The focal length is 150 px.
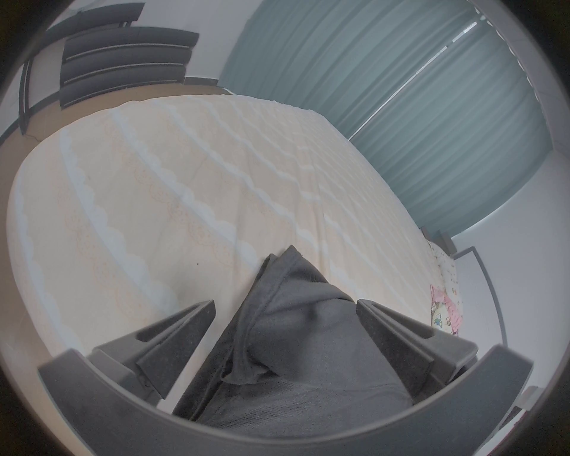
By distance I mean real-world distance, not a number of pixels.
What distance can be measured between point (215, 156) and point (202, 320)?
0.192 metres

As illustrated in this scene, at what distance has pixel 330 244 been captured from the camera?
22.7 centimetres

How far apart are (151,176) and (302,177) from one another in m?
0.236

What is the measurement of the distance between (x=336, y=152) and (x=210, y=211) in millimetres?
578

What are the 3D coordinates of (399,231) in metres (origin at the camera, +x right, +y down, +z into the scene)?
(0.475, 0.016, 0.546)

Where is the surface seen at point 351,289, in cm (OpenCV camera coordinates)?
(9.9, 9.1, 20.7)

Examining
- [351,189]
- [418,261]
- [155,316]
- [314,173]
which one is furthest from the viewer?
[418,261]

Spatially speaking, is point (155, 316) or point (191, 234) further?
point (191, 234)

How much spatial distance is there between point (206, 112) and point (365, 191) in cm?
51.4

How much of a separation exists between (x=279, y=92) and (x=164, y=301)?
192.3 cm

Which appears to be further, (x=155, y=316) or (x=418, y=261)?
(x=418, y=261)

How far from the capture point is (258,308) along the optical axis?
110 mm

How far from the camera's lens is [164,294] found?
87mm

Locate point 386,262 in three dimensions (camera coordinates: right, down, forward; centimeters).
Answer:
(24.4, 8.3, 32.2)

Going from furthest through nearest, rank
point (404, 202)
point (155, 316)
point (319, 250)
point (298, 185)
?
point (404, 202), point (298, 185), point (319, 250), point (155, 316)

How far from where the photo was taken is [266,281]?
0.409 ft

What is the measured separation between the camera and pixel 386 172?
1.307 metres

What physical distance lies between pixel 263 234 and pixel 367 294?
0.198 metres

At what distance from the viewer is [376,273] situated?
270mm

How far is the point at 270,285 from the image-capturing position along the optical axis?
12.3 centimetres

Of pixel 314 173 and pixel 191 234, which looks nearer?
pixel 191 234

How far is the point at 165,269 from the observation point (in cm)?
9.6

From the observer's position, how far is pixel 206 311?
81 mm
